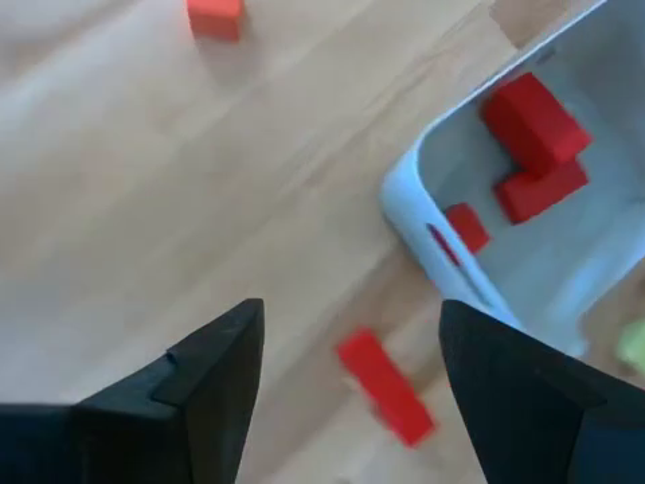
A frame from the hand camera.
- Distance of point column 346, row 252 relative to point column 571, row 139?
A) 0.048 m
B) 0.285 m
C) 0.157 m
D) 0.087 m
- C)
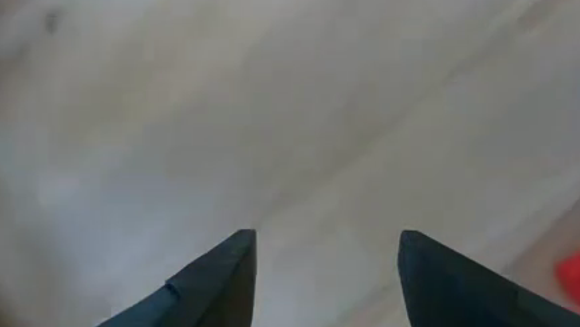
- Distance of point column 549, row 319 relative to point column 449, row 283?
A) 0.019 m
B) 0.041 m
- A)
